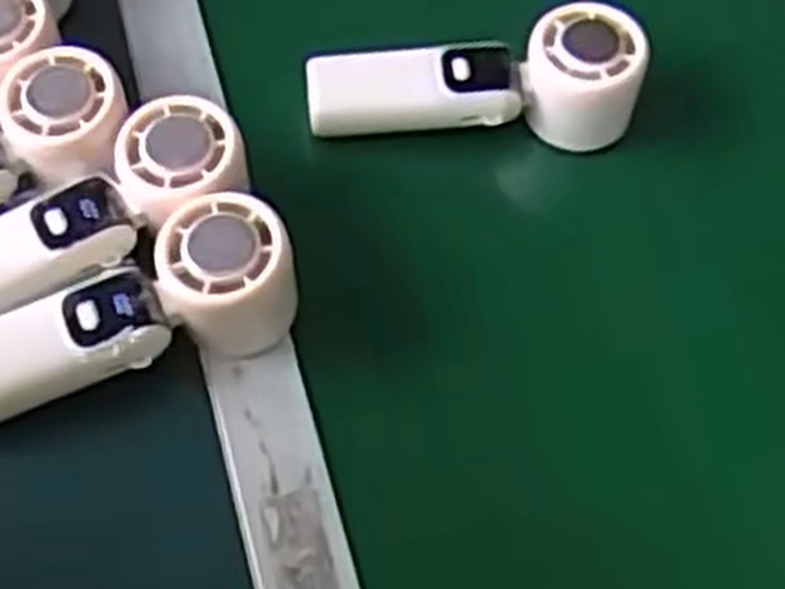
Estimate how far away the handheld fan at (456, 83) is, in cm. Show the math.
Edges: (305, 77), (645, 77)
Real span ≈ 17.0 cm
Span in pixels = 645 - 305 = 340 px
Focal length ≈ 1180 px
Distance = focal length · real span / span in pixels = 1180 · 17.0 / 340 = 59.0 cm
